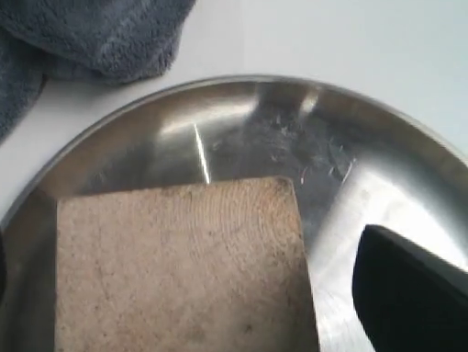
1. What's the fingertip-to-target distance if the target is the plate @ (x=362, y=165) (cm)?
14.7
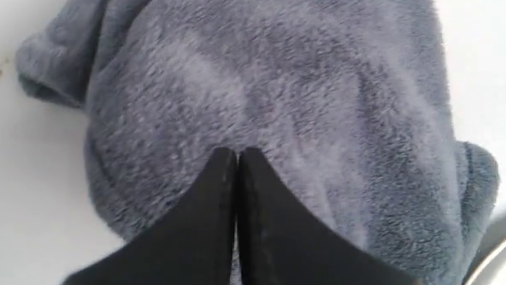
2. What's the fingertip-to-target distance if the target is the towel @ (x=267, y=21) (cm)?
9.8
